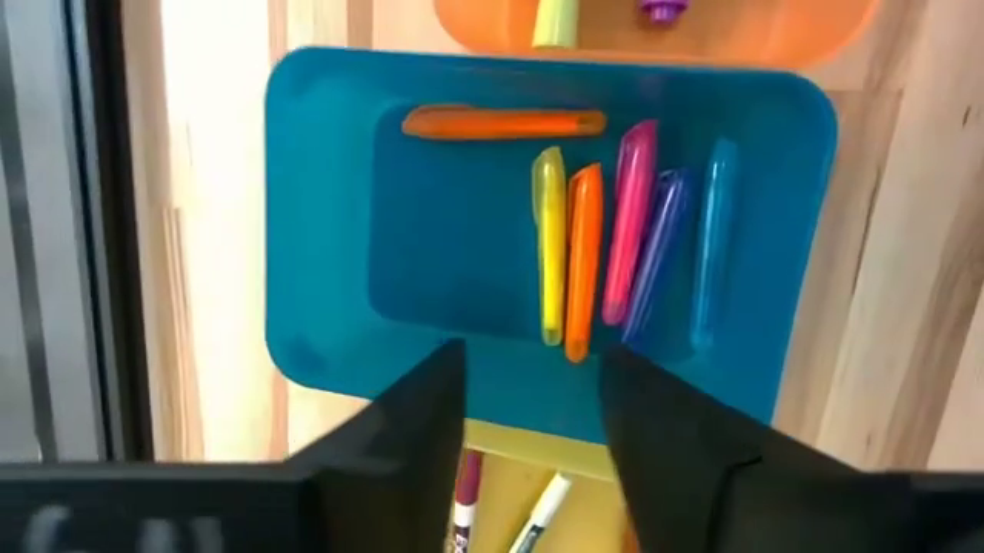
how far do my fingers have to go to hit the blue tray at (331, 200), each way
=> left by 8.1cm, then up by 1.5cm, then forward by 11.4cm
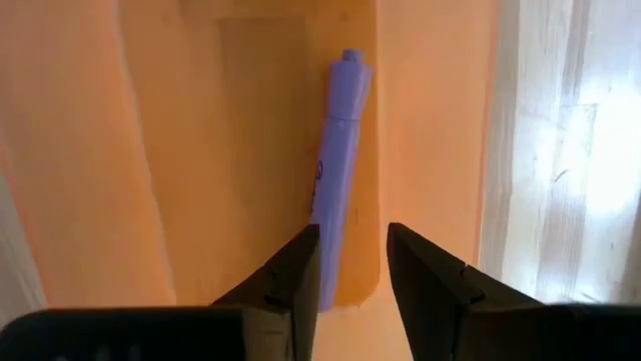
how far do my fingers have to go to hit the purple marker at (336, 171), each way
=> left by 0.7cm, then up by 0.9cm, then forward by 3.9cm
